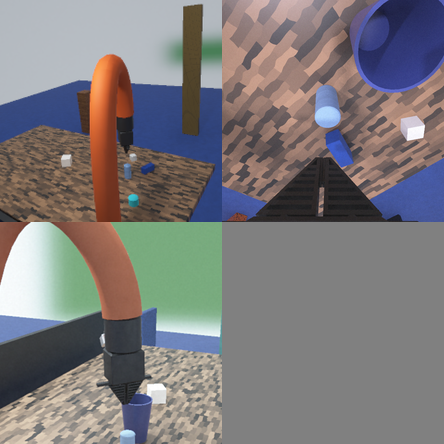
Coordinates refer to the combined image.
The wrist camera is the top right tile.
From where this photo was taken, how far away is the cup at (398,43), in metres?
The depth is 0.183 metres.
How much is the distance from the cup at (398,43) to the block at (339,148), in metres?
The distance is about 0.174 metres.
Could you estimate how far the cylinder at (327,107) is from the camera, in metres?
0.187 metres, roughly.
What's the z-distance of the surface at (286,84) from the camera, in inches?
Close to 9.3 inches.
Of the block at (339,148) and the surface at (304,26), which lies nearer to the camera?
The surface at (304,26) is closer to the camera.
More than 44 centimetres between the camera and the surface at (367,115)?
No.
